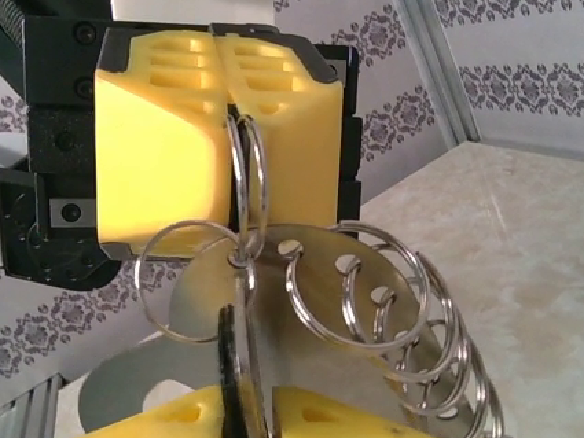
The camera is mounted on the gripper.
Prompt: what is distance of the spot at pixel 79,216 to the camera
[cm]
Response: The spot at pixel 79,216 sits about 16.6 centimetres away.

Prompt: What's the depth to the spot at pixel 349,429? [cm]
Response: About 7.5 centimetres from the camera.

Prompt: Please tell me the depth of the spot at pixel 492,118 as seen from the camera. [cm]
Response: 82.7 centimetres from the camera.

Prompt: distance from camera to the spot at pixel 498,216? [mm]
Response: Its depth is about 637 millimetres.

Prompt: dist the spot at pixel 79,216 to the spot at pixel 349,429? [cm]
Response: My estimate is 12.1 centimetres.

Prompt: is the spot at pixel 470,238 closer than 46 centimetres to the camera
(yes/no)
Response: no

